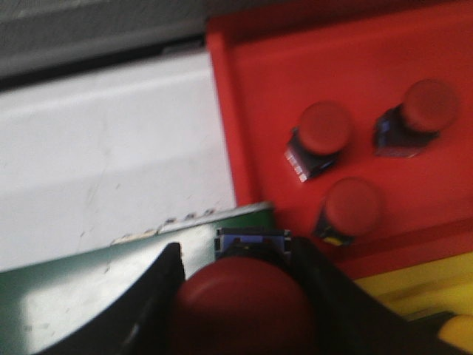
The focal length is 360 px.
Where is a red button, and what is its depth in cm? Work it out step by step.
Pixel: (240, 306)
Endpoints: (176, 305), (310, 305)
Span in the image = 310 - 176 = 134 px
Real span ≈ 3.1 cm
Depth = focal length × real span / span in the image = 360 × 3.1 / 134 = 8.3 cm
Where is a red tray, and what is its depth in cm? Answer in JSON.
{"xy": [244, 66], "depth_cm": 35.3}
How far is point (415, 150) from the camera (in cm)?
30.3
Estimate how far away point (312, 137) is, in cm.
25.2
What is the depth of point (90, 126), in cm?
34.5
